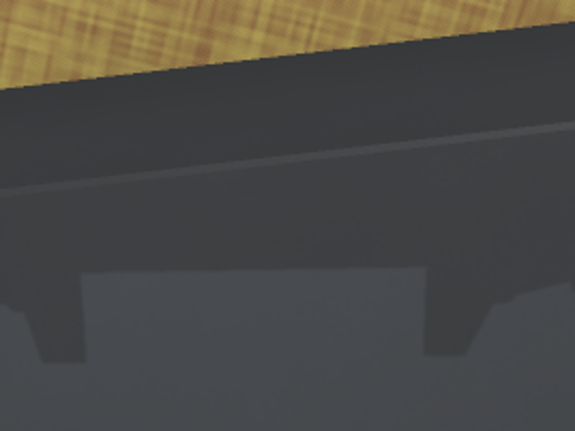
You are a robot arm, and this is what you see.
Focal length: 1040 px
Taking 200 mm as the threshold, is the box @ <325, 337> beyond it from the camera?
Nope.
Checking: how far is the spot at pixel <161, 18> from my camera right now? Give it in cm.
That's 18.3 cm.
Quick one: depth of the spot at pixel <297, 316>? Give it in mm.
It's about 146 mm away.
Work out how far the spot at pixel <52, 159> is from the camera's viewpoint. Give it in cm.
I'd estimate 14.8 cm.
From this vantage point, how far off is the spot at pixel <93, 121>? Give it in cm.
Depth: 16.2 cm.
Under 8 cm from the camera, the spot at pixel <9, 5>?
Nope.
